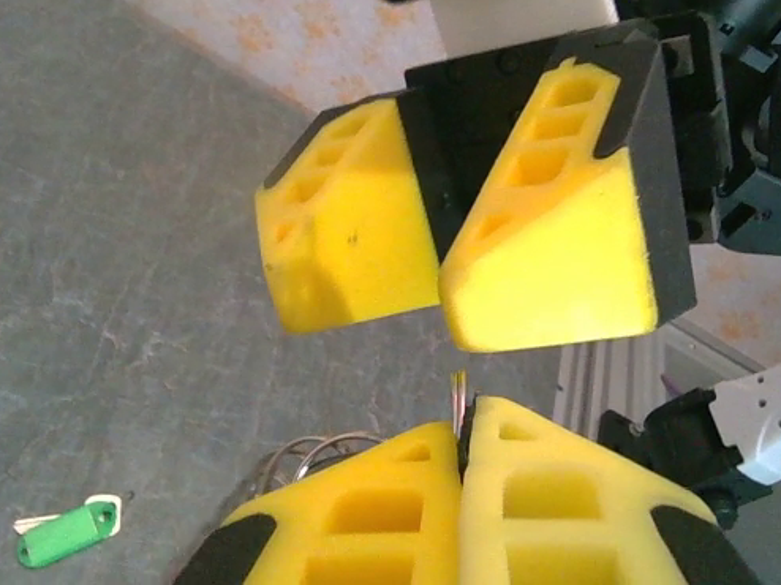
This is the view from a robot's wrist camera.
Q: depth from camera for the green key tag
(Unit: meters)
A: around 0.35m
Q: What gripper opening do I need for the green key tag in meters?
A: around 0.02m
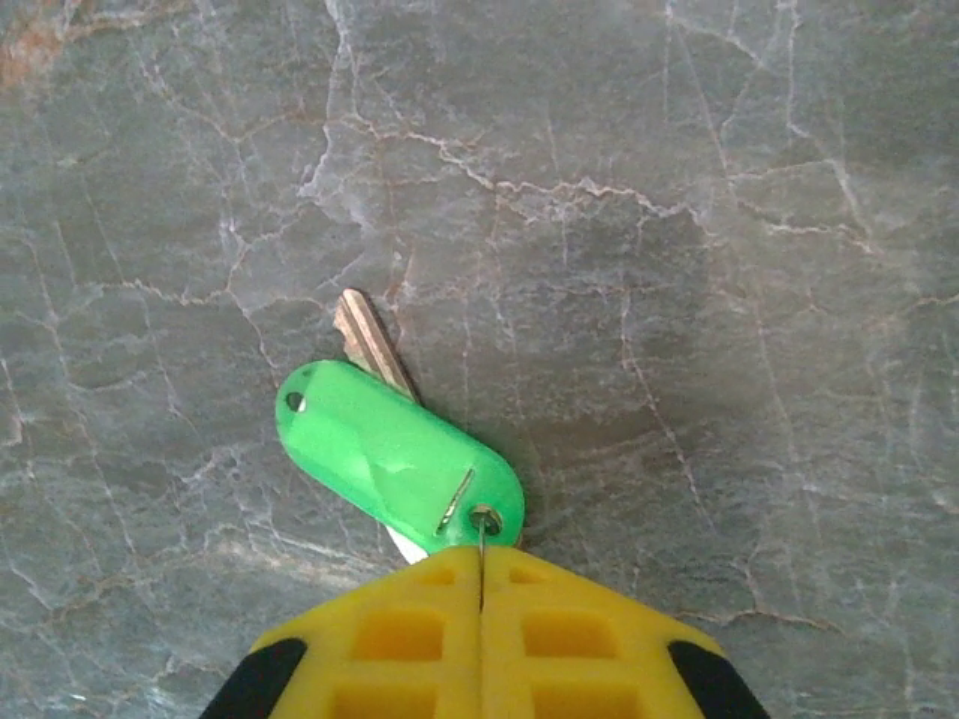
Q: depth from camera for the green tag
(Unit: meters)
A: around 0.10m
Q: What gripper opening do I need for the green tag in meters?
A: around 0.02m
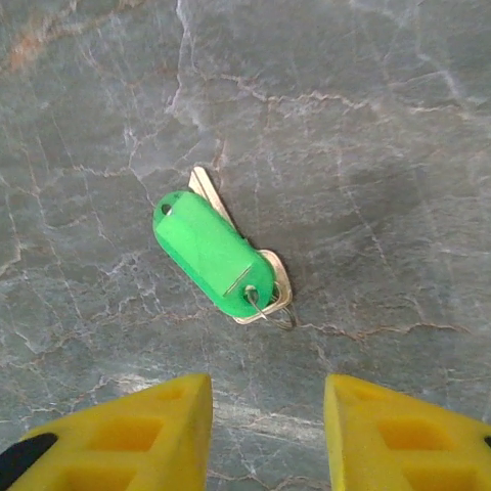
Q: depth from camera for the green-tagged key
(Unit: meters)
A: around 0.13m
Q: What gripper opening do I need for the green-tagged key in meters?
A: around 0.02m
